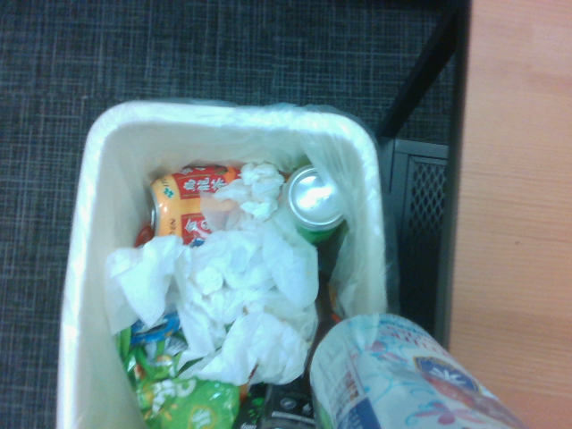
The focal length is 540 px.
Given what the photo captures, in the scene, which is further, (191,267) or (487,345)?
(191,267)

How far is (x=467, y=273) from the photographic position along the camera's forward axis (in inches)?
12.24

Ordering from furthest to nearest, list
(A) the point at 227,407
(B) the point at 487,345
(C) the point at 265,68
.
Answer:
(C) the point at 265,68
(A) the point at 227,407
(B) the point at 487,345

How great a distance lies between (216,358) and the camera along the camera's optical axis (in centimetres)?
45.3

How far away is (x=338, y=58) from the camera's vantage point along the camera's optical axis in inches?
32.67

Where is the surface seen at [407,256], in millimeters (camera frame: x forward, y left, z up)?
(674, -150, -58)

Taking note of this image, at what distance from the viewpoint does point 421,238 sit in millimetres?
673

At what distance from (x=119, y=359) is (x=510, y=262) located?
12.09 inches

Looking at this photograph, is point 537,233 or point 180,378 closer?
point 537,233

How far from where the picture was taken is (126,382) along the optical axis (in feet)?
1.48

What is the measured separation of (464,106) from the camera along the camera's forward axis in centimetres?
32.6

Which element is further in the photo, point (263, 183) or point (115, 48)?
point (115, 48)

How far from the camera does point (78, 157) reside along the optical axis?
31.60 inches

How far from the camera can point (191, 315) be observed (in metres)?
0.48

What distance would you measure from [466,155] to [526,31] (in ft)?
0.28

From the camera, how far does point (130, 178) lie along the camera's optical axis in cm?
44.5

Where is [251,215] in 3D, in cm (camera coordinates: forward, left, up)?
(49.5, 3.3, -0.5)

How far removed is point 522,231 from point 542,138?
58 mm

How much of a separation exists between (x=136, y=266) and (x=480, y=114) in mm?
269

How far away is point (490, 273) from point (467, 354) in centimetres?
4.7

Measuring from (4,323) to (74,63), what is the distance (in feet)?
1.29

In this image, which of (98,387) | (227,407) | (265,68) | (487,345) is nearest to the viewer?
(487,345)

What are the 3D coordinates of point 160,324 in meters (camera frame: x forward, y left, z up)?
(0.477, 0.112, -0.101)
